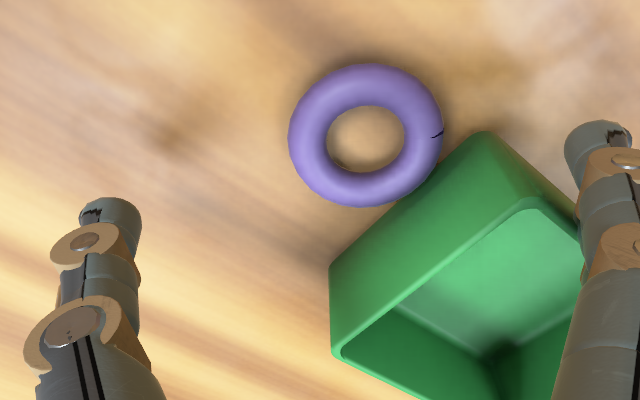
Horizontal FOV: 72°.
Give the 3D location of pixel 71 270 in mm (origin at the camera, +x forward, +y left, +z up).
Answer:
(96, 54, -15)

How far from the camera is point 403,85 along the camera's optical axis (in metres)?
0.120

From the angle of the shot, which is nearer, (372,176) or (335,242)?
(372,176)

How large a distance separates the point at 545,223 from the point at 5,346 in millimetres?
235

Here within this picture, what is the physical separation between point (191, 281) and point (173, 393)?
0.270 ft

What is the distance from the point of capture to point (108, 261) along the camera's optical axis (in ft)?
0.314

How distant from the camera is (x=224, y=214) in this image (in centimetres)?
15.7

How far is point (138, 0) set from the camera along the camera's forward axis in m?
0.116

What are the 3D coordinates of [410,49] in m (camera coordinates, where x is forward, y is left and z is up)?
(0.124, -0.026, 0.043)

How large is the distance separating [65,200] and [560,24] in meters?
0.166

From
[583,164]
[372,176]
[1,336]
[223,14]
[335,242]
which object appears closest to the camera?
[583,164]

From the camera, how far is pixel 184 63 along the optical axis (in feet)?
0.413

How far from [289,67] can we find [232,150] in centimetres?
3.3

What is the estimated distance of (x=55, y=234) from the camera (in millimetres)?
161

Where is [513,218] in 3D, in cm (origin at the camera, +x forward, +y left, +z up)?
(15.6, -6.9, -0.7)

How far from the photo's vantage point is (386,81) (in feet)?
0.389

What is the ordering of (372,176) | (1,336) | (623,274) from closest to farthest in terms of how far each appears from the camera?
(623,274)
(372,176)
(1,336)

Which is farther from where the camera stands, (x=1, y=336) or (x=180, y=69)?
(x=1, y=336)

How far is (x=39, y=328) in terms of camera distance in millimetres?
79

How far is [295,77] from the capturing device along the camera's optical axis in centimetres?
12.9

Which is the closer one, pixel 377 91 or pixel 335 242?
pixel 377 91

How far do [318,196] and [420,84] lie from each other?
0.171 feet
